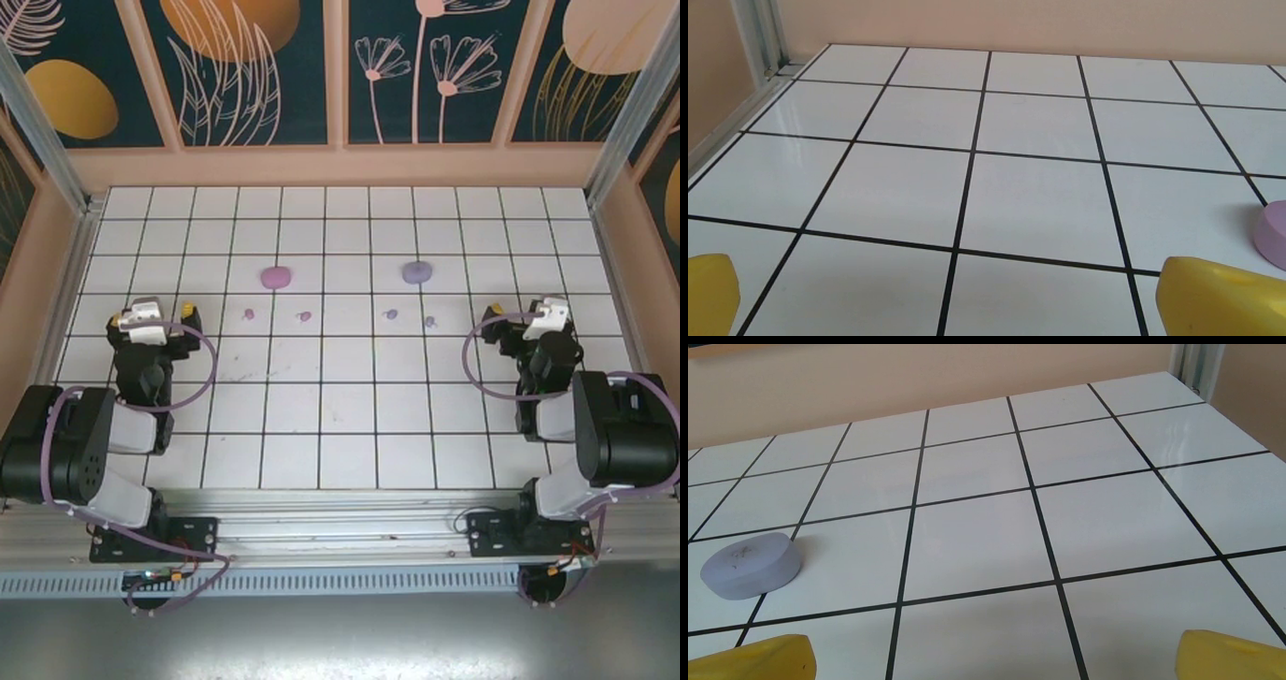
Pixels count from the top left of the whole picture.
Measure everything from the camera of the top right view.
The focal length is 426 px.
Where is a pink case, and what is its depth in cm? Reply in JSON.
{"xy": [1273, 233], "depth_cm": 23.3}
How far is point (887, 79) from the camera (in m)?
0.449
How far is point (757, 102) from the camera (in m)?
0.448
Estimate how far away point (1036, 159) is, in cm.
32.8
